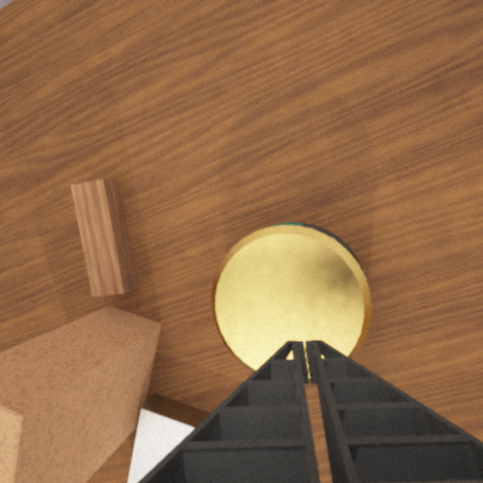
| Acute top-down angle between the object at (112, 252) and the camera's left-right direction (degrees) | 81 |
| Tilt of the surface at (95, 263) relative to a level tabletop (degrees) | 0 |
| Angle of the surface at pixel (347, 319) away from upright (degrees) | 90 |
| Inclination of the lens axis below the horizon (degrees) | 72 |
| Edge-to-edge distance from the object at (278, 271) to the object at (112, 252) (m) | 0.064 |
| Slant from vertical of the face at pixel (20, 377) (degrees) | 0 |
